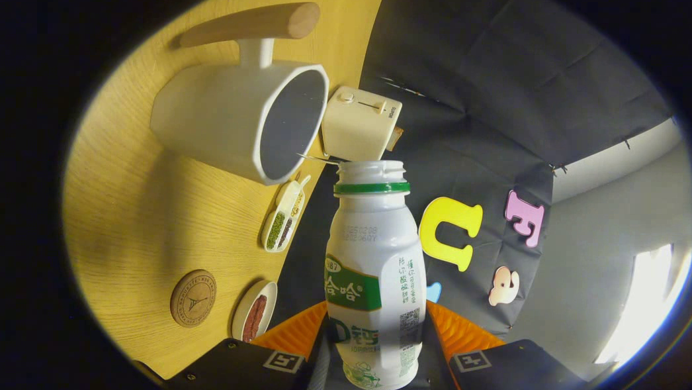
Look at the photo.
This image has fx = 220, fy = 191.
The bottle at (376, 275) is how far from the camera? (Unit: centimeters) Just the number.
8.9
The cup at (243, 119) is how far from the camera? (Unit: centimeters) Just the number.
8.4
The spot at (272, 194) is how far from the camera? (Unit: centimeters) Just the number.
41.4
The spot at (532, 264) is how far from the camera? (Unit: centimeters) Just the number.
83.5
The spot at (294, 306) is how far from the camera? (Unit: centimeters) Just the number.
71.1
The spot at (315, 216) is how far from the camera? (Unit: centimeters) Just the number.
80.2
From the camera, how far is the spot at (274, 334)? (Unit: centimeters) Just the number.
8.8
